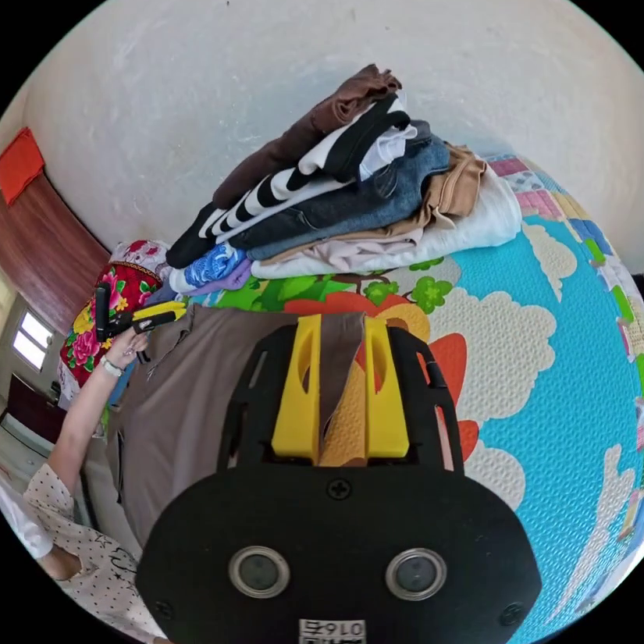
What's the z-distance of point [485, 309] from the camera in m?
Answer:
approx. 0.212 metres
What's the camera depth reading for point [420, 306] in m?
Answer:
approx. 0.267 metres
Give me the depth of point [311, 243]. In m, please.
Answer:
approx. 0.379 metres
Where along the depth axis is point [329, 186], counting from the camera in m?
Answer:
approx. 0.242 metres
